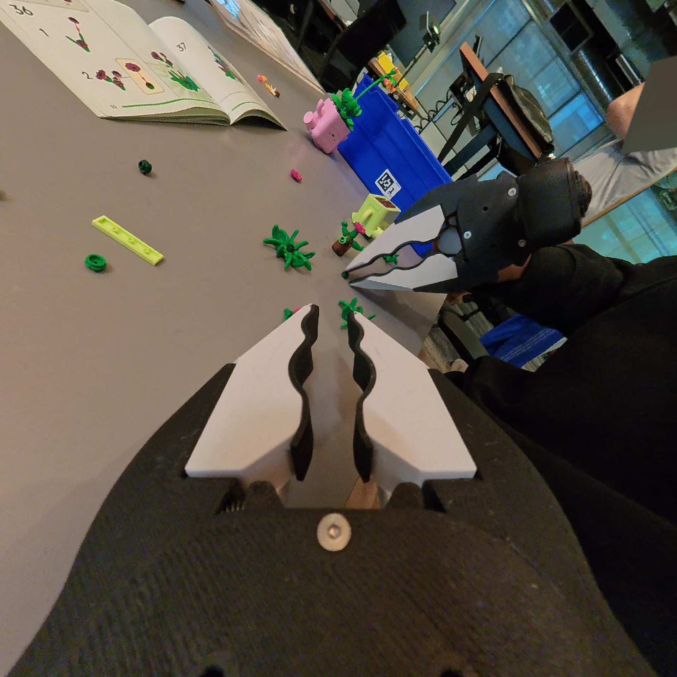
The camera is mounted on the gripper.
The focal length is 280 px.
distance camera pixel (126, 344) -> 12.6 centimeters
distance camera pixel (426, 10) -> 442.0 centimeters
distance camera pixel (304, 79) -> 59.5 centimeters
distance camera pixel (649, 566) -> 15.4 centimeters
distance camera pixel (633, 34) -> 329.8 centimeters
